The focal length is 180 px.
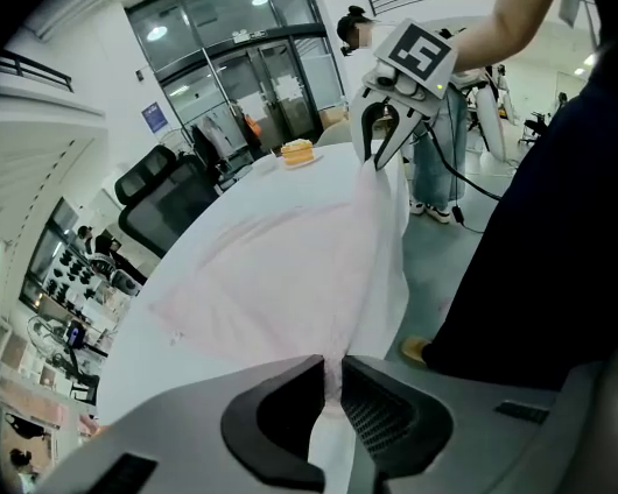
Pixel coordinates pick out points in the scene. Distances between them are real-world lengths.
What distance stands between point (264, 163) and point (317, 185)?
0.343 metres

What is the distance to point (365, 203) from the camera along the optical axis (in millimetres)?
177

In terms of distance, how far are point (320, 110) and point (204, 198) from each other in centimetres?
406.8

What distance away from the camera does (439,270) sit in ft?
2.893

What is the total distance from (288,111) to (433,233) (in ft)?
12.730

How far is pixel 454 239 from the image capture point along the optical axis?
0.983 meters

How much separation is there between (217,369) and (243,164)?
13.151 ft

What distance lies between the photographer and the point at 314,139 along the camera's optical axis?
12.925 ft

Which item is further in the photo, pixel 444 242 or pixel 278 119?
pixel 278 119

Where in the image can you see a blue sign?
[152,114]

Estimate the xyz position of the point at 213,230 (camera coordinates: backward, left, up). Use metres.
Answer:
(-0.481, 0.270, 0.051)

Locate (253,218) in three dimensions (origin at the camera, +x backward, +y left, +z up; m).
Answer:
(-0.425, 0.134, 0.070)

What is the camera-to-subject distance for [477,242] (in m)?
0.891

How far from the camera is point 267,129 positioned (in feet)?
11.014

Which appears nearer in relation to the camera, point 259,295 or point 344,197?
point 259,295

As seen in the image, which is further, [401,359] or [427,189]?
[427,189]

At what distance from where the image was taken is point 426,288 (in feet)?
2.772

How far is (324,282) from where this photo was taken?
0.225 meters
